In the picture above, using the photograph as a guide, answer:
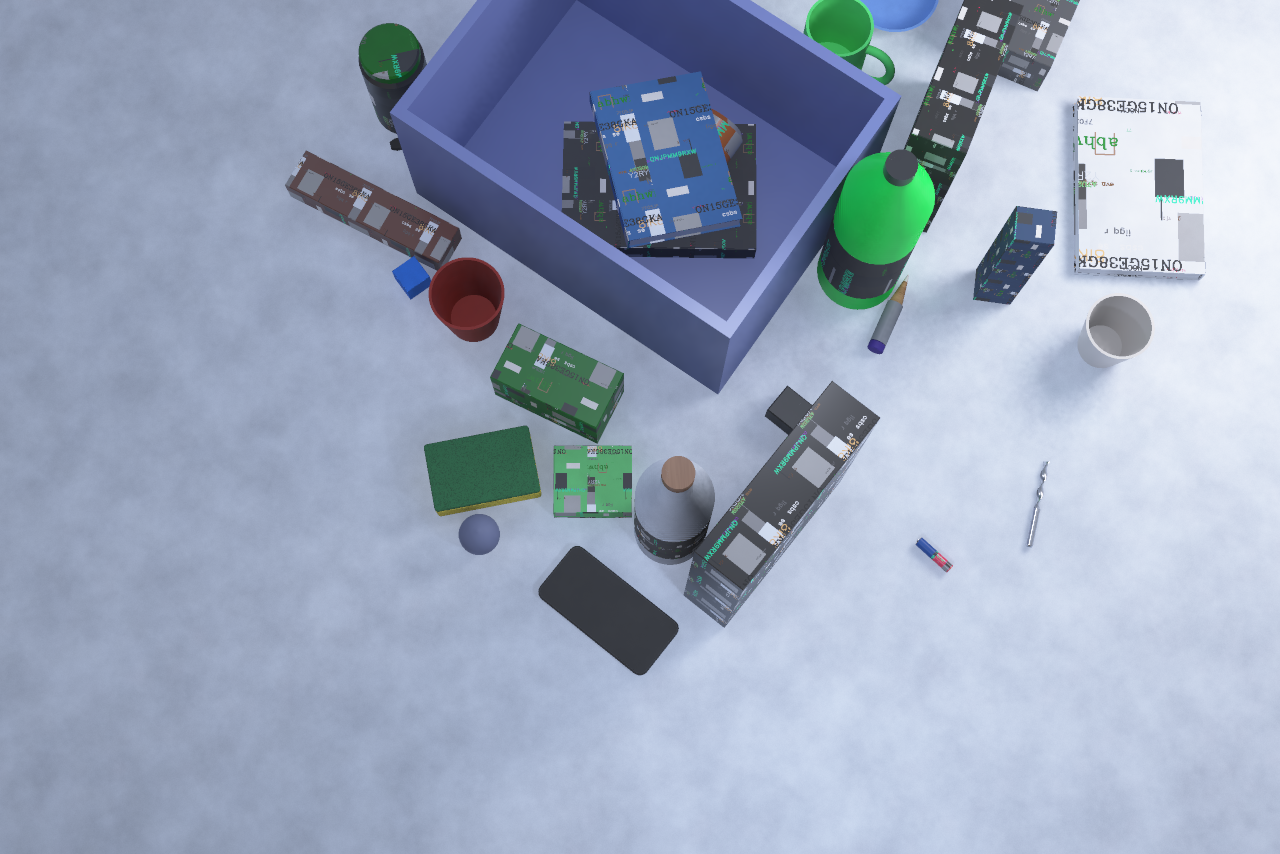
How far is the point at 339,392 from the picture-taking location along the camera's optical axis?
6.012ft

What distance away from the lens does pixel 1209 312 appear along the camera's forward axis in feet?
6.100

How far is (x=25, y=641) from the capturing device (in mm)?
1771

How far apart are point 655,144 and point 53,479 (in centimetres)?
72.4

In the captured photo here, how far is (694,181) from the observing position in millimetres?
1748

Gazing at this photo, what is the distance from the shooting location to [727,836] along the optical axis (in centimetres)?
173.2

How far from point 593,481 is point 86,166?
26.23 inches

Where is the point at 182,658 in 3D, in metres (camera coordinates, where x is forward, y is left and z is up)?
(1.768, 0.472, -0.239)

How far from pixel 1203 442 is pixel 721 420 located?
0.514 m

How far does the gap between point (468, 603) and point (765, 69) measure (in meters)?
0.636

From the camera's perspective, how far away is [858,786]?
1.744 m

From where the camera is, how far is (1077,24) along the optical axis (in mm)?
1934

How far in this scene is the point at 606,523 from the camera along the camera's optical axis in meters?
1.803

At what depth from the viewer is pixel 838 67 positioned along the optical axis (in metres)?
1.683

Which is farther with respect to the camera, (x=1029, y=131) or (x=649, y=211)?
(x=1029, y=131)

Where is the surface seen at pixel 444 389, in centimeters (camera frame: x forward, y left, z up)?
(183.4, 20.9, 4.0)

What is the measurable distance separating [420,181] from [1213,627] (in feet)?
3.135

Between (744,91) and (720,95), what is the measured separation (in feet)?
0.159

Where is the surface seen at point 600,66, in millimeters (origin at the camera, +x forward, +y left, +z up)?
(1915, 44, 403)

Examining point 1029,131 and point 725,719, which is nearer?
point 725,719
